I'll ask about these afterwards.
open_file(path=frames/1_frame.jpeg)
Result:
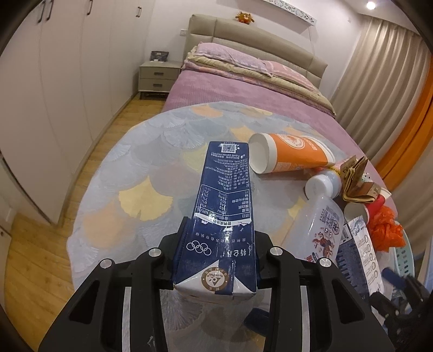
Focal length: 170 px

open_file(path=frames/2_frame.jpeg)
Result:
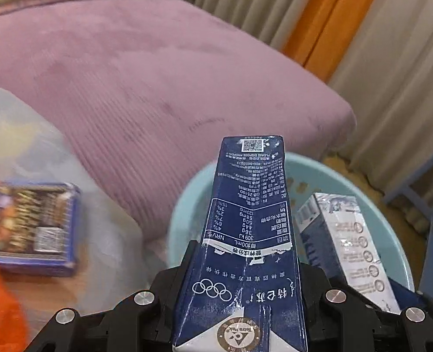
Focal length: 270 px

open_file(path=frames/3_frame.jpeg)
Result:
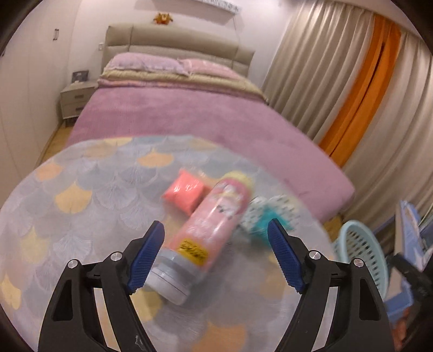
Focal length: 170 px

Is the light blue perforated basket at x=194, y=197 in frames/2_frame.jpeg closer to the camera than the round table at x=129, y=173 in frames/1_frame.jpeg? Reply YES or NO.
NO.
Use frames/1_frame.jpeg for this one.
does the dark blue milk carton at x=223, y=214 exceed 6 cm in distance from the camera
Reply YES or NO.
YES.
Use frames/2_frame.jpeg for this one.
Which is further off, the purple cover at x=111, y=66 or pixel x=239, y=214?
The purple cover at x=111, y=66.
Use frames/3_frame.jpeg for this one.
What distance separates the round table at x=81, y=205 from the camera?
About 15.8 cm.
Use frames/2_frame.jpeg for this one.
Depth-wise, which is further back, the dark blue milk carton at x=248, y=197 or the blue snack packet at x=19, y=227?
The blue snack packet.
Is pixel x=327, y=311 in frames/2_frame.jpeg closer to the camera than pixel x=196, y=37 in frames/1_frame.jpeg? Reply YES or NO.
YES.
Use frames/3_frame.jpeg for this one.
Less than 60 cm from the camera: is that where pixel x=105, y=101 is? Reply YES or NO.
NO.
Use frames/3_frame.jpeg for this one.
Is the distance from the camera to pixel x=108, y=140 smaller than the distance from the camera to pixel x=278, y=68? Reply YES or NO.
YES.
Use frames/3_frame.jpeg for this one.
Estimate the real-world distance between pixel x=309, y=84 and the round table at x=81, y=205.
About 236.3 cm.
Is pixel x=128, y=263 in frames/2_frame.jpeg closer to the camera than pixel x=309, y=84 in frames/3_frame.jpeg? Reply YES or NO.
YES.
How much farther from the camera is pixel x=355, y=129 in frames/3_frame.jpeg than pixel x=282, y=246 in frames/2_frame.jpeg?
117.4 cm.
